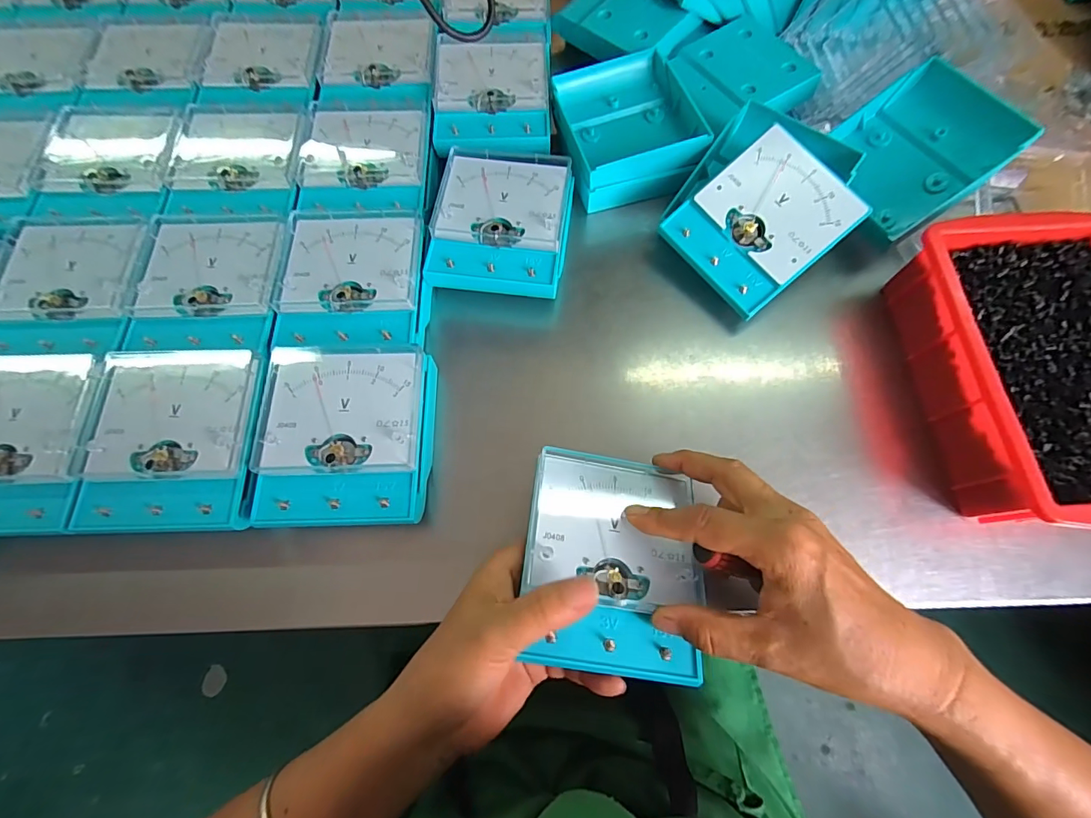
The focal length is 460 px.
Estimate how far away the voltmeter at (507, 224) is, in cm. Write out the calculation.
Endpoints: (505, 155), (491, 292)
True span ≈ 10.8 cm
Apparent span = √((505 - 491)² + (292 - 155)²) = 138 px
Distance from the camera = focal length × true span / apparent span = 460 × 10.8 / 138 = 36.0 cm
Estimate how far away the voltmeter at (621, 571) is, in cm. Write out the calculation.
Endpoints: (613, 457), (613, 676)
True span ≈ 12.9 cm
Apparent span = 676 - 457 = 219 px
Distance from the camera = focal length × true span / apparent span = 460 × 12.9 / 219 = 27.1 cm
